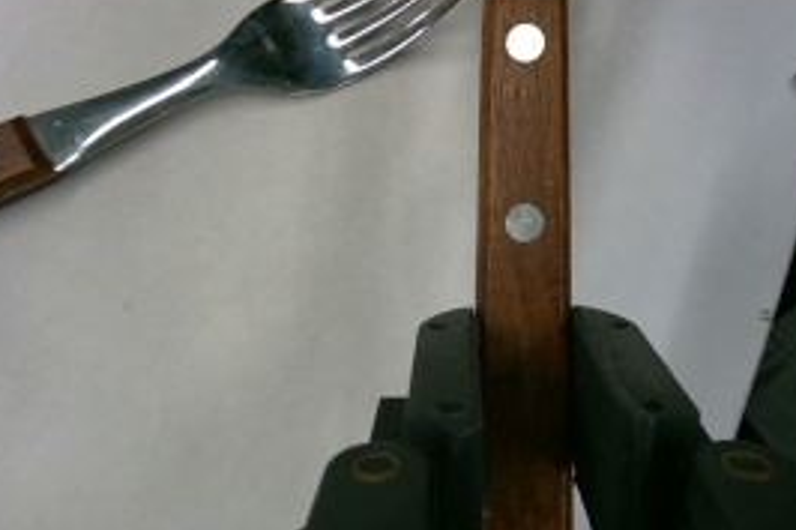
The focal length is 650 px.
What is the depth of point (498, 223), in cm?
9.1
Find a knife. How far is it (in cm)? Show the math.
Position in the image: (525, 184)
Endpoints: (477, 285), (570, 285)
Size in the image = 570 − 477 = 93 px
Actual size ≈ 1.3 cm
Depth = focal length × actual size / size in the image = 650 × 1.3 / 93 = 9.1 cm
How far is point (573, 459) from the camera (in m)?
0.089
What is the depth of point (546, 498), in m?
0.088
